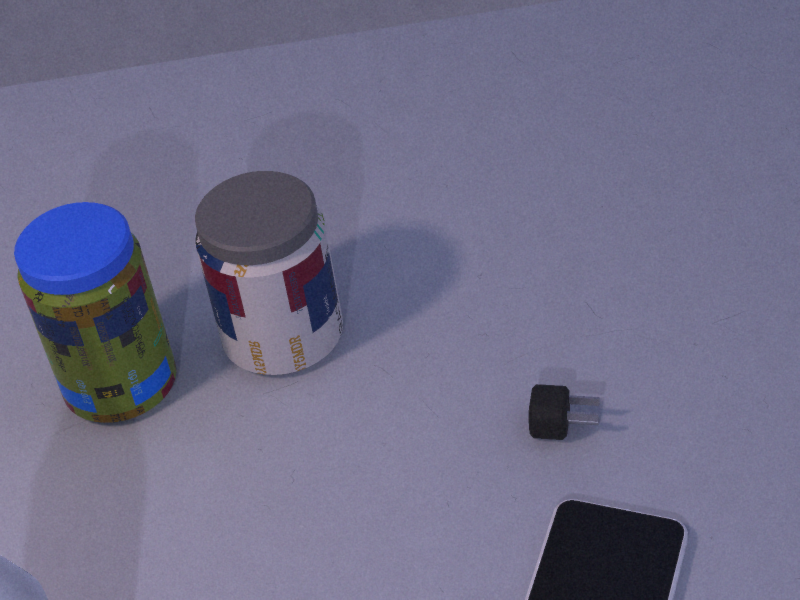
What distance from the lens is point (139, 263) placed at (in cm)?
90.9

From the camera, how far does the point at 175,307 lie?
1.04 metres

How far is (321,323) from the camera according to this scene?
0.96 meters

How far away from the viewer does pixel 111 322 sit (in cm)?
90.5

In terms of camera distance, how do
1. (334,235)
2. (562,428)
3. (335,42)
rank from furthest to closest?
1. (335,42)
2. (334,235)
3. (562,428)

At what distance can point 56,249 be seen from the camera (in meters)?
0.90

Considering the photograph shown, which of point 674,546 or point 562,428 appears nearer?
point 674,546

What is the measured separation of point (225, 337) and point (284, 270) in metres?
0.08

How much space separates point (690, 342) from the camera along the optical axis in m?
0.97

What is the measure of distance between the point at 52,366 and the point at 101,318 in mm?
69

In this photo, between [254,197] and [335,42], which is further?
[335,42]

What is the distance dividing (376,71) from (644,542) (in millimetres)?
504

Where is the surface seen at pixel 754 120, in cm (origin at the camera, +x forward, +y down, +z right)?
(111.7, -13.2, 26.0)

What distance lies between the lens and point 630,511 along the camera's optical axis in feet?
2.84

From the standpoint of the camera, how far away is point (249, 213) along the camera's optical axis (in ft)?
3.04

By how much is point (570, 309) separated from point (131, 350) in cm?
28.5

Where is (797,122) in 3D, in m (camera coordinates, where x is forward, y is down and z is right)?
(1.110, -0.130, 0.290)

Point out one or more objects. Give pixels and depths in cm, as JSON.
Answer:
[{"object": "charger", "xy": [557, 411], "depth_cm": 90.2}]
